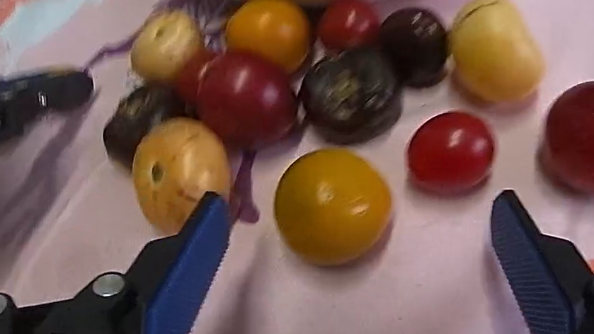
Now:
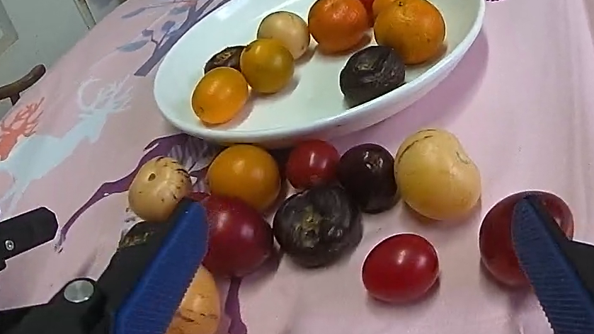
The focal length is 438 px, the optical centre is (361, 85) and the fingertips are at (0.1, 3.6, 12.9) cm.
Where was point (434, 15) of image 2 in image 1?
out of view
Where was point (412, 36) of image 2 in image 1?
out of view
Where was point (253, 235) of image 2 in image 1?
[275, 101]
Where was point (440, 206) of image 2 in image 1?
[501, 84]
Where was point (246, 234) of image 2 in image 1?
[268, 99]
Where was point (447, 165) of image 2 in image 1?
[513, 38]
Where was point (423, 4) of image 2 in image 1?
out of view
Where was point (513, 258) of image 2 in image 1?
[582, 153]
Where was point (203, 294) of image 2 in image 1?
[211, 168]
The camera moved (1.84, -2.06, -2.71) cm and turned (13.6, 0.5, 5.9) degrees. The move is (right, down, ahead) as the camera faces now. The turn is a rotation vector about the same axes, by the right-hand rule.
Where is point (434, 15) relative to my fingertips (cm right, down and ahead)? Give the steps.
Match in image 1: out of view, so can't triangulate
Depth by eye ≈ 28.0 cm
Right of the camera = (x - centre x) · depth / focal length = (434 - 361) · 28.0 / 438 = 4.7 cm
Down from the camera = (y - centre y) · depth / focal length = (15 - 85) · 28.0 / 438 = -4.5 cm
Offset = (right, down, depth) - fingertips = (4.7, -4.5, 28.0) - (0.1, 3.6, 12.9) = (4.6, -8.1, 15.1) cm
Would closing now pinch that exact spot? no
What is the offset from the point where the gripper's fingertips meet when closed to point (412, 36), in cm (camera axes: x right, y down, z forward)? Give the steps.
Match in image 1: out of view, so can't triangulate
Depth by eye ≈ 27.4 cm
Right of the camera = (x - centre x) · depth / focal length = (412 - 361) · 27.4 / 438 = 3.2 cm
Down from the camera = (y - centre y) · depth / focal length = (36 - 85) · 27.4 / 438 = -3.1 cm
Offset = (right, down, depth) - fingertips = (3.2, -3.1, 27.4) - (0.1, 3.6, 12.9) = (3.1, -6.7, 14.5) cm
Would closing now pinch that exact spot? no
